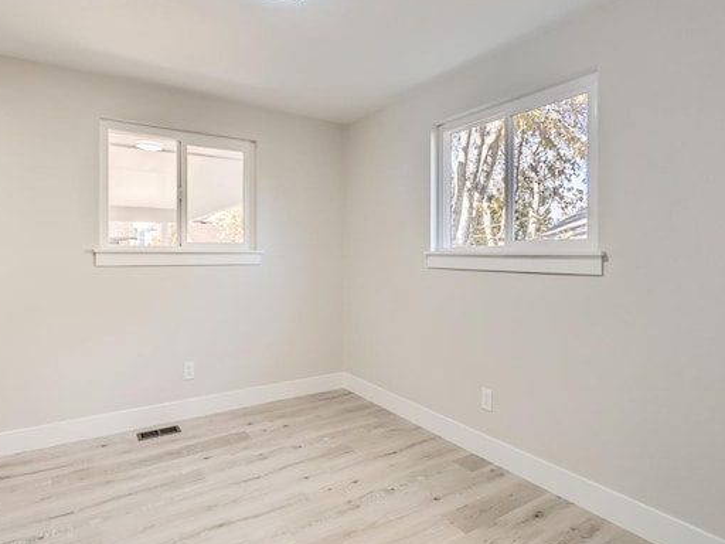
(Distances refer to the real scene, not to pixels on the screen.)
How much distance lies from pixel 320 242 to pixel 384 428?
1.71 meters

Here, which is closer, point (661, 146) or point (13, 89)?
point (661, 146)

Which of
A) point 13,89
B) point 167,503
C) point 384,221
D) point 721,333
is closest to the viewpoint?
point 721,333

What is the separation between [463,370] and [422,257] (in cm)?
85

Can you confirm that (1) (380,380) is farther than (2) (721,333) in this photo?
Yes

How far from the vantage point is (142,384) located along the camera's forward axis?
301cm

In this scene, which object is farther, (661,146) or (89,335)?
(89,335)

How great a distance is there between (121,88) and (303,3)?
5.43 ft

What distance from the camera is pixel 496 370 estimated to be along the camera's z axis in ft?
8.65

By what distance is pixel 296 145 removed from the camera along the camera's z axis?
12.2ft

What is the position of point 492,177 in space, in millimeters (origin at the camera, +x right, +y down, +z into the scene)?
(828, -608, 2746)

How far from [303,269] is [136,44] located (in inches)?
82.3

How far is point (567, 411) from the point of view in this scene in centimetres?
228

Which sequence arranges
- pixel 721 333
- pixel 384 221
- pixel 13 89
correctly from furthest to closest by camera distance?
pixel 384 221, pixel 13 89, pixel 721 333

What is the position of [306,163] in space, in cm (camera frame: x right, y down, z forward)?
(-51, -99, 378)

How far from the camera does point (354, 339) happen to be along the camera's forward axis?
12.9 ft

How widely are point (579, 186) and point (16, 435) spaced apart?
144 inches

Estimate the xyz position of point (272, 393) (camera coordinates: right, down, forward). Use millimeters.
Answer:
(-785, 1046, 3618)

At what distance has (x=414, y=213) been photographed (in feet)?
10.6

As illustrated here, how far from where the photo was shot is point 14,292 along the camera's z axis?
2556 mm

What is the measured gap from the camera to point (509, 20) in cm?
221

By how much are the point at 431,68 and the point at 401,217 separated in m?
1.08

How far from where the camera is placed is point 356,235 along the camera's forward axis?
387 centimetres
